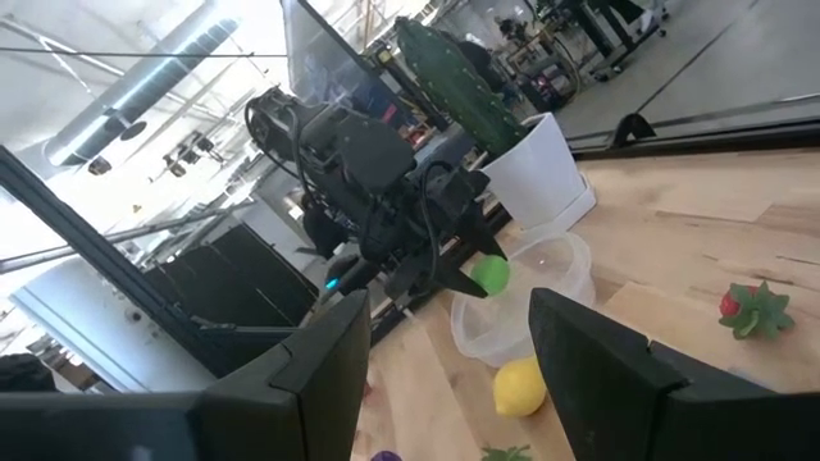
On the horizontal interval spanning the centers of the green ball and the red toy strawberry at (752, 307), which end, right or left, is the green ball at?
left
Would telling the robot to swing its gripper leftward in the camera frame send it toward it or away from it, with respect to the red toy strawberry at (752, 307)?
away from it
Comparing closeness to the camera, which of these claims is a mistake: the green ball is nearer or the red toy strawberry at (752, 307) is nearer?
the green ball is nearer
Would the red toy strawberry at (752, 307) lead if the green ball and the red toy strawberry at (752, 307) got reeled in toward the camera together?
yes
